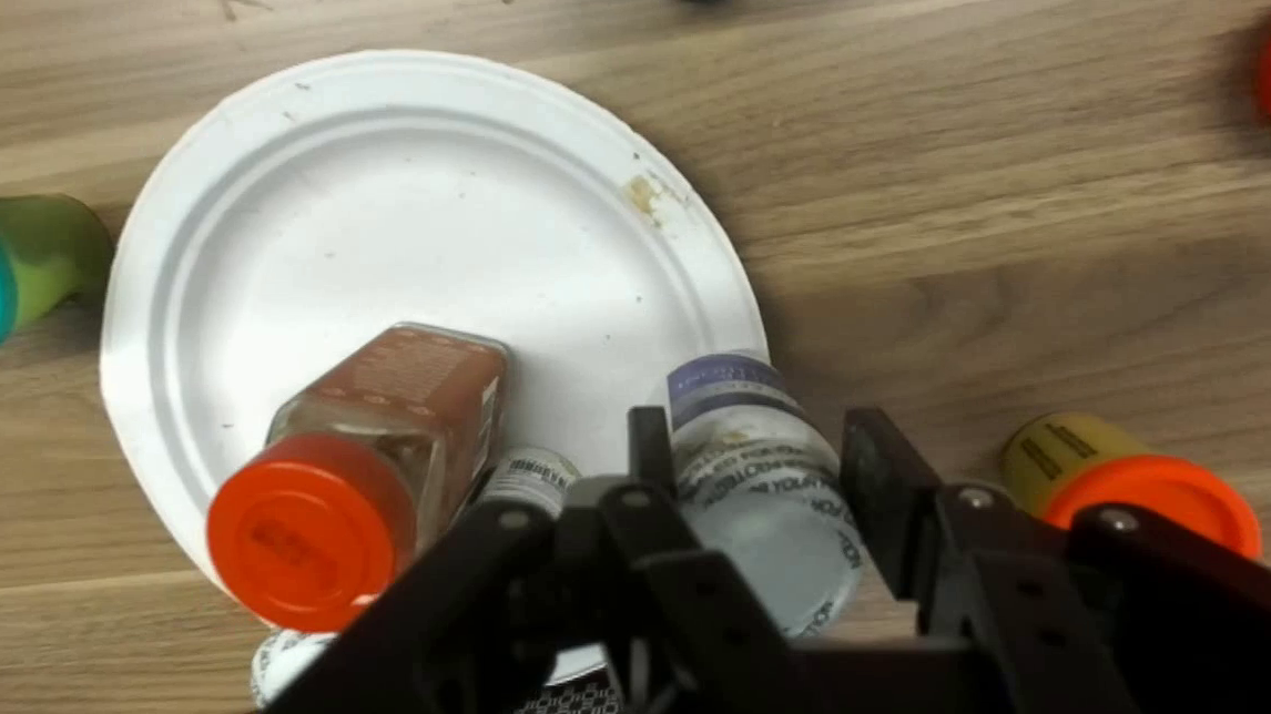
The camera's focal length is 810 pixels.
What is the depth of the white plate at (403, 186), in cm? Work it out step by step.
True size ≈ 20.4 cm
Edge pixels: (101, 367), (702, 201)
Size in the image = √((702 − 101)² + (367 − 201)²) = 624 px
Distance = focal length × true size ÷ size in the image = 810 × 20.4 ÷ 624 = 26.5 cm
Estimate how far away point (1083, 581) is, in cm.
11.5
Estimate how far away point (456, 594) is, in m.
0.101
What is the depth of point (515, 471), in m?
0.253
